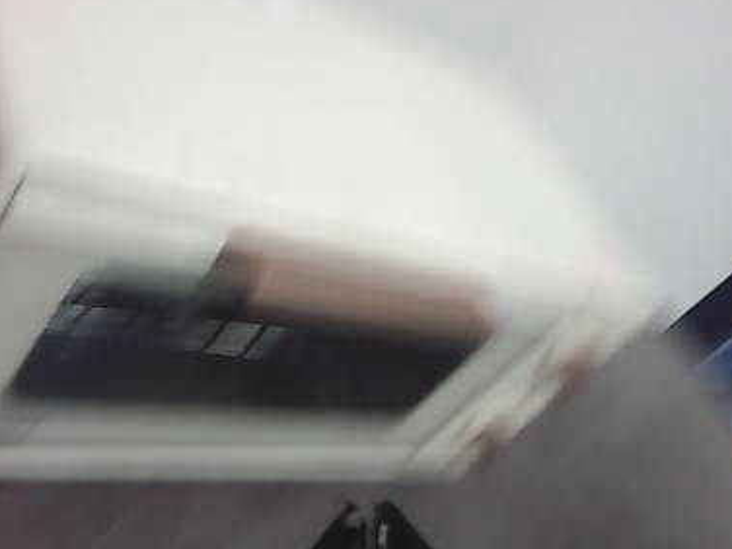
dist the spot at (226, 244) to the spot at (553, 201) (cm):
25.1
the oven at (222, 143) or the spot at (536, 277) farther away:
spot at (536, 277)
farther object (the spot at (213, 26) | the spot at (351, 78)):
spot at (351, 78)
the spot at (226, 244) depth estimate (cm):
30.6
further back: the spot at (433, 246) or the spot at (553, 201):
spot at (553, 201)
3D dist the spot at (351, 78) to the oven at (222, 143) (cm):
13.7
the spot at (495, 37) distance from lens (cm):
91.3
